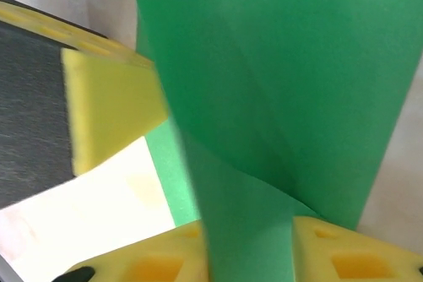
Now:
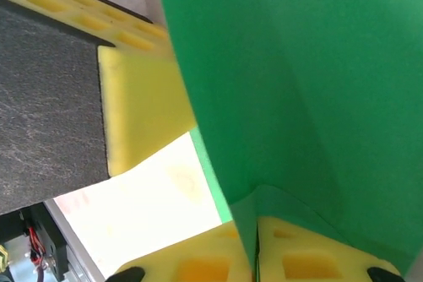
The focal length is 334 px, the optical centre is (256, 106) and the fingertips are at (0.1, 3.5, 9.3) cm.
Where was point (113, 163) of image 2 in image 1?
[77, 162]
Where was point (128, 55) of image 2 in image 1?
[91, 57]
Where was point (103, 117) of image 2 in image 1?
[67, 117]
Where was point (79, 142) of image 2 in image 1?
[44, 143]
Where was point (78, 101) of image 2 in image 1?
[42, 102]
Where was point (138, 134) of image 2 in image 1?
[102, 133]
